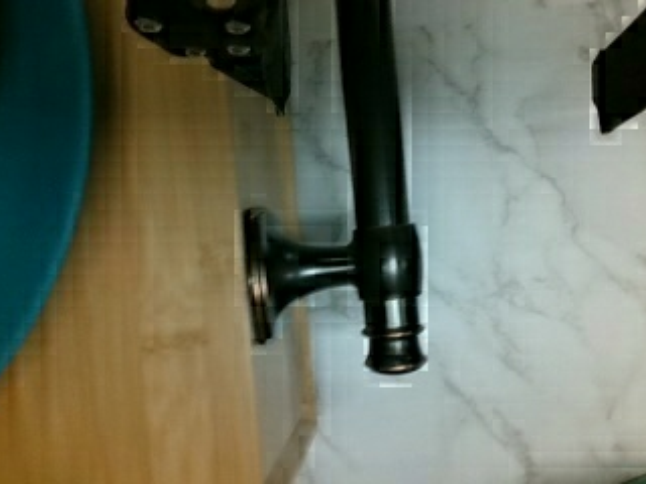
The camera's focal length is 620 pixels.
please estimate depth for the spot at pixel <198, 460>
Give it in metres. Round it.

0.20 metres.

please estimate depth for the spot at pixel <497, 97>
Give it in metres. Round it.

0.31 metres.

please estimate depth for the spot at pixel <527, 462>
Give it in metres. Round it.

0.32 metres.

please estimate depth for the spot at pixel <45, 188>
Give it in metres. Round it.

0.19 metres.

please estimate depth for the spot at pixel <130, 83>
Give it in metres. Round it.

0.20 metres.

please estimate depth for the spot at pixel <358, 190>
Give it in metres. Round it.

0.24 metres.

